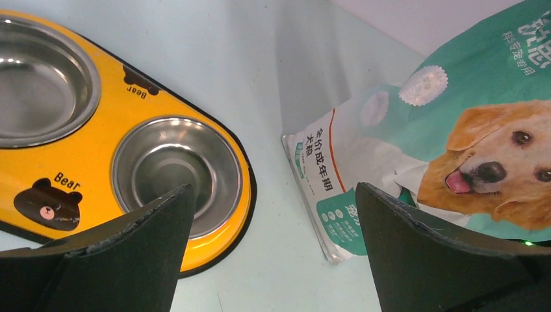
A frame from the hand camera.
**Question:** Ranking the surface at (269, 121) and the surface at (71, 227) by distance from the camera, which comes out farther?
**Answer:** the surface at (269, 121)

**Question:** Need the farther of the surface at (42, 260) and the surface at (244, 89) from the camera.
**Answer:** the surface at (244, 89)

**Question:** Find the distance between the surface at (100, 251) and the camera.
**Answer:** 7.1 centimeters

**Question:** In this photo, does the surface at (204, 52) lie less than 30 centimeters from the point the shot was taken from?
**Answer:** no

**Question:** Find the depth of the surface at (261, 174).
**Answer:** 41.1 centimeters

